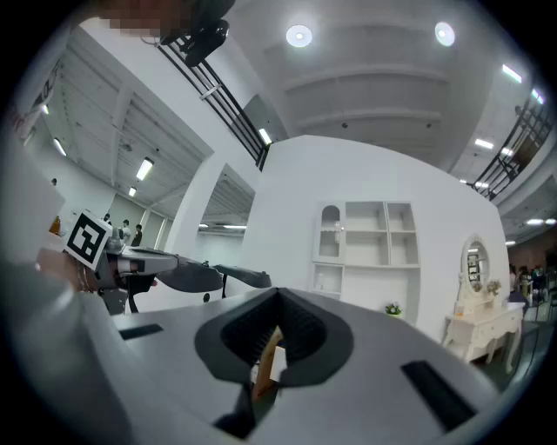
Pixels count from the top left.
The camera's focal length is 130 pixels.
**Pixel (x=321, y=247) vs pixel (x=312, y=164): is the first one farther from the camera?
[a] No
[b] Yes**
a

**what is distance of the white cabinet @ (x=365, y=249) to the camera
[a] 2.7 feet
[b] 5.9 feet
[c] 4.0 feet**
c

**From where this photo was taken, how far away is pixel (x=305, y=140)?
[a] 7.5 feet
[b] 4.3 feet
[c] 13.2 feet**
a

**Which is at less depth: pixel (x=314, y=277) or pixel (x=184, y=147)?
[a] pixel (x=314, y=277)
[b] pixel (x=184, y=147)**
a

